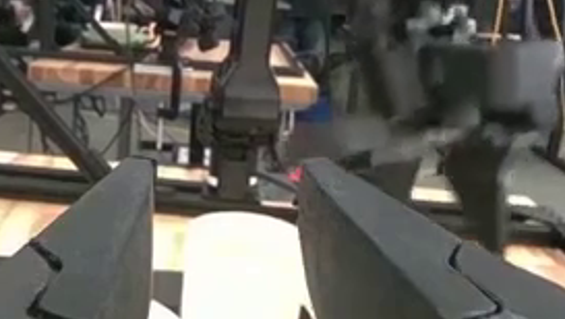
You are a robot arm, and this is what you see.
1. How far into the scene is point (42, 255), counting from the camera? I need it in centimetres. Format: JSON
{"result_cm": 7}
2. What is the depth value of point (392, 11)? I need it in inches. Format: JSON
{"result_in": 16}
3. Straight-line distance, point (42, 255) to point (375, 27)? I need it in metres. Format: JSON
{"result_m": 0.36}
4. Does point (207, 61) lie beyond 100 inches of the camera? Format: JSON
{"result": false}
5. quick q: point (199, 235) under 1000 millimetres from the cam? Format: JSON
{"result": true}
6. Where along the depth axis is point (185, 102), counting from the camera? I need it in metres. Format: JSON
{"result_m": 1.85}
